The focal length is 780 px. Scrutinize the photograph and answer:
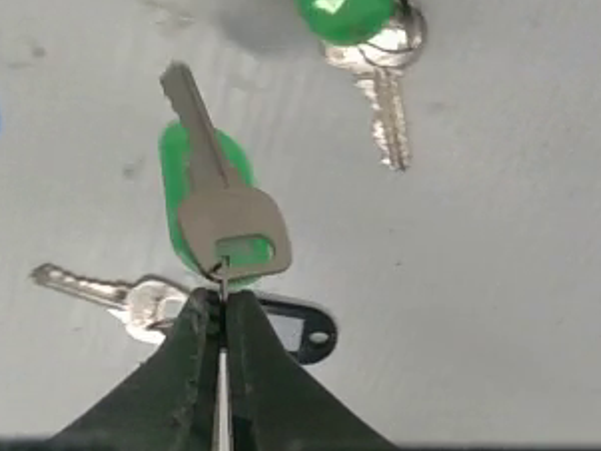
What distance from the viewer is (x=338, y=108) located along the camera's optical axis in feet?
0.698

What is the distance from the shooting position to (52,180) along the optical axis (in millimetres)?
231

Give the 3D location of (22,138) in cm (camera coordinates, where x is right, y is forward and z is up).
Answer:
(-8.2, 22.4, 2.6)

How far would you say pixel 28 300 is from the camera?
25.7cm

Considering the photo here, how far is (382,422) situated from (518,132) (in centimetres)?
11.6

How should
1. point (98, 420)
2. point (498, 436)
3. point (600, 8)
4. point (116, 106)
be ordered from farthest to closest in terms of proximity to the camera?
point (498, 436) → point (116, 106) → point (600, 8) → point (98, 420)

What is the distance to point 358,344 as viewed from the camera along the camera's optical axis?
0.257 m

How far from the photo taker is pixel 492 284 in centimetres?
24.0

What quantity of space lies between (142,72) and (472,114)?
0.090 meters

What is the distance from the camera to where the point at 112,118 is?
219 millimetres

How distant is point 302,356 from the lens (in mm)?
257

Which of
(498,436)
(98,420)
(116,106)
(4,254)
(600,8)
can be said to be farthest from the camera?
(498,436)

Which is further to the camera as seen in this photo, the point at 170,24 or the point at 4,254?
the point at 4,254

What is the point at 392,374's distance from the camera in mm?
263

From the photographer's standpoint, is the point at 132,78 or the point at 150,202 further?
the point at 150,202

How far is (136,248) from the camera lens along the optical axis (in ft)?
0.796

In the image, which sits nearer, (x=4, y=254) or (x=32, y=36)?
(x=32, y=36)

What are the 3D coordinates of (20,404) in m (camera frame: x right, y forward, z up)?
(-0.105, 0.285, -0.067)

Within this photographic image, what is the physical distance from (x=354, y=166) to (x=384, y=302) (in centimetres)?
4.9

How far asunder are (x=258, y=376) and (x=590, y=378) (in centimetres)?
18.9

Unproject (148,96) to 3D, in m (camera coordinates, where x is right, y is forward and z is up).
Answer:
(-0.043, 0.214, 0.036)

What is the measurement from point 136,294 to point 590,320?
0.142m

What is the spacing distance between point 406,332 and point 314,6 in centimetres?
11.1
